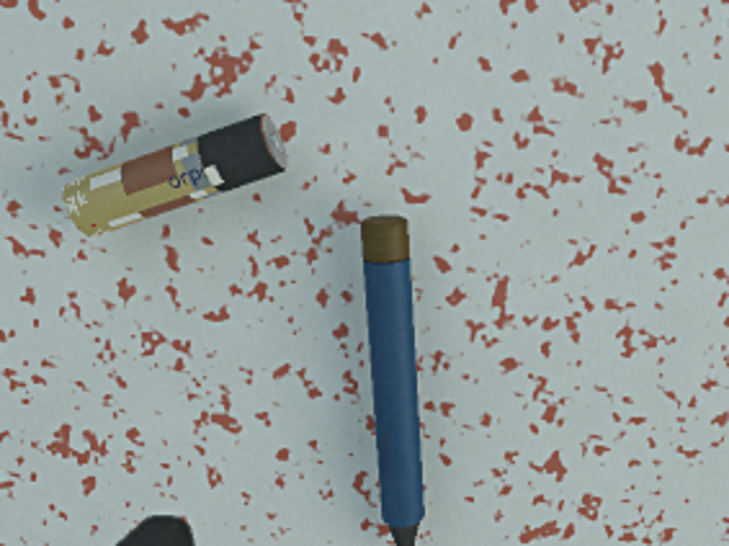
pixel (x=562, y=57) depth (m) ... 0.26
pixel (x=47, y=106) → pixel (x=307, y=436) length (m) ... 0.13
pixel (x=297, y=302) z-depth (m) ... 0.29
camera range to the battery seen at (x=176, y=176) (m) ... 0.27
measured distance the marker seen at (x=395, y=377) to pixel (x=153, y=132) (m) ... 0.11
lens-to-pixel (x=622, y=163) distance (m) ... 0.27
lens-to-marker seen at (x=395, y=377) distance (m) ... 0.28
